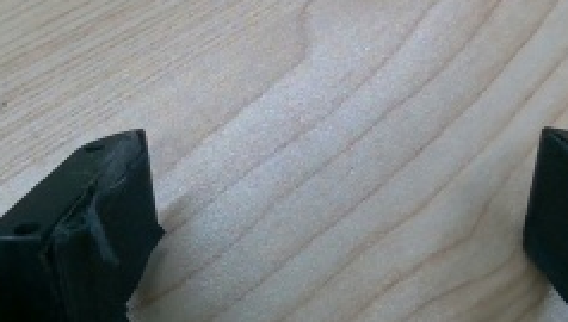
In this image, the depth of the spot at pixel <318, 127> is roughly 12 centimeters.
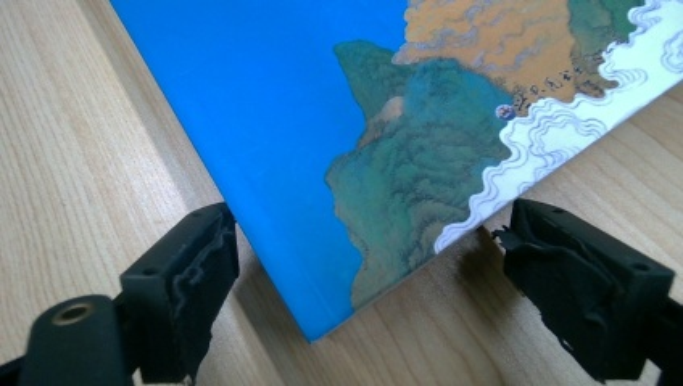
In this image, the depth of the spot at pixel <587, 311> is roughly 6 centimeters.
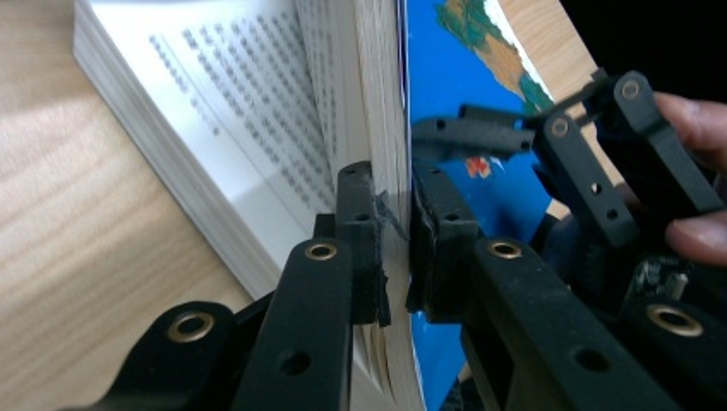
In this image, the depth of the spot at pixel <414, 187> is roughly 10 centimeters.
